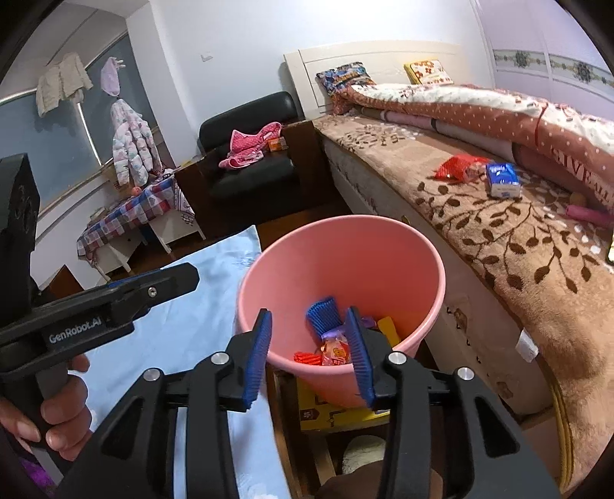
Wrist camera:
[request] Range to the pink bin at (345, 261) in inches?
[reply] 13.8 inches.
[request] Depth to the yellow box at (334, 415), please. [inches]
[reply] 12.6 inches.
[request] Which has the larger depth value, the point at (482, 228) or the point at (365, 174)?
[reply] The point at (365, 174).
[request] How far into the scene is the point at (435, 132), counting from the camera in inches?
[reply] 23.8 inches.
